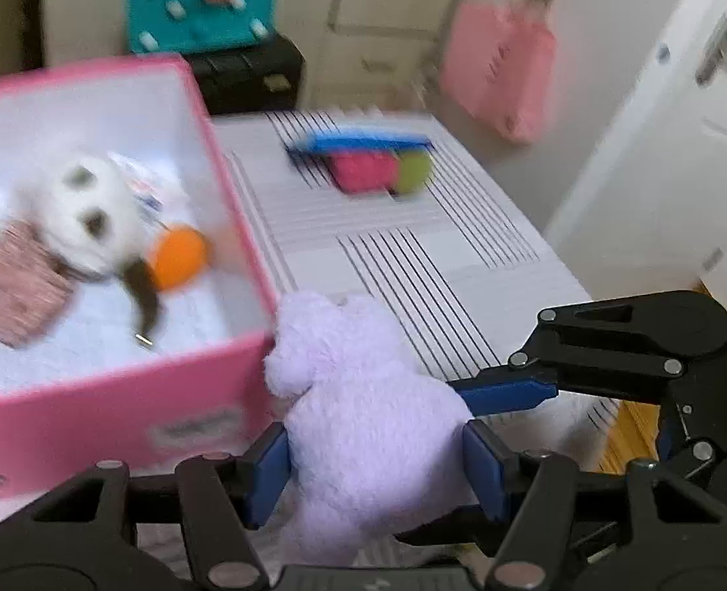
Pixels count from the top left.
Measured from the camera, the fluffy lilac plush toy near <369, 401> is 0.149 m away.
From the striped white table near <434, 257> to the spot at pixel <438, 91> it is 1.023 m.
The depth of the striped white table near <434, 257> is 0.431 m.
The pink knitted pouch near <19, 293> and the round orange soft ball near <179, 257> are 0.117 m apart.
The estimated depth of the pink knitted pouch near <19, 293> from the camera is 0.264 m.
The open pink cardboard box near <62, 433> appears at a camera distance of 0.184 m.
